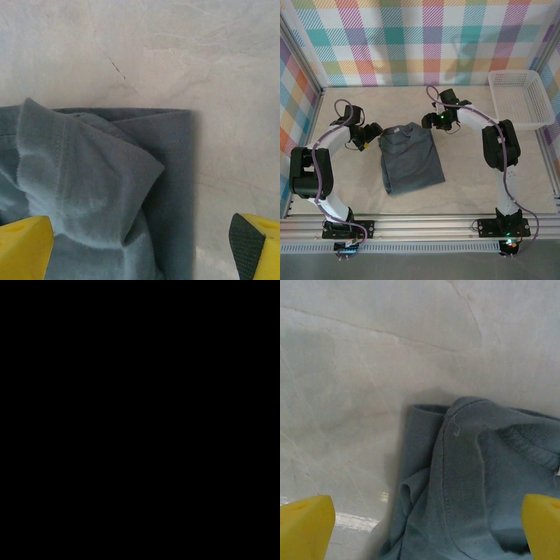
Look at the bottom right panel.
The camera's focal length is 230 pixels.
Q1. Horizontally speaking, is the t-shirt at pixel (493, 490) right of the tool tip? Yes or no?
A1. yes

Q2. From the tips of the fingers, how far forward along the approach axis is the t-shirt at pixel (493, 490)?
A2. 3.7cm

